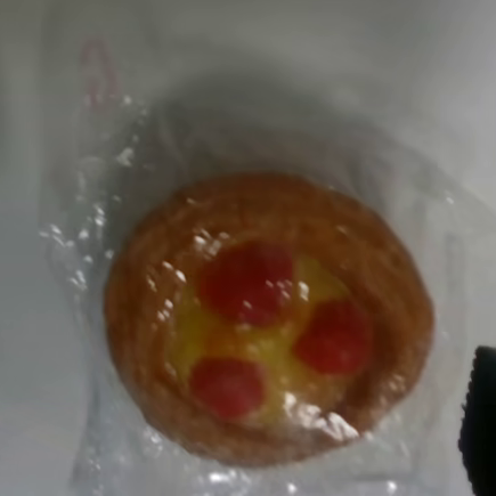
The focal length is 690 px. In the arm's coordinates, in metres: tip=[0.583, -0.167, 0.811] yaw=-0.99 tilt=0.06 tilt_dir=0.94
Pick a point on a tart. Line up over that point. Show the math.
Tart: pixel (267, 318)
Going straight down, the gripper lands at: (232, 328)
Offset right in the image ~ 0.007 m
Offset up in the image ~ 0.002 m
Image right, in the arm's axes = (cos(yaw), sin(yaw)) = (cos(-0.99), sin(-0.99)) = (0.549, -0.836)
Image up, in the arm's axes = (-sin(yaw), cos(yaw)) = (0.836, 0.549)
Move = offset right * image right + offset up * image up = 0.007 * (0.549, -0.836) + 0.002 * (0.836, 0.549) = (0.006, -0.005) m
Target = tip + move = (0.583, -0.167) + (0.006, -0.005) = (0.589, -0.172) m
Length of the move = sqrt(0.006**2 + (-0.005)**2) = 0.008 m
Already lined up (within 0.02 m)? 0.008 < 0.02, so yes
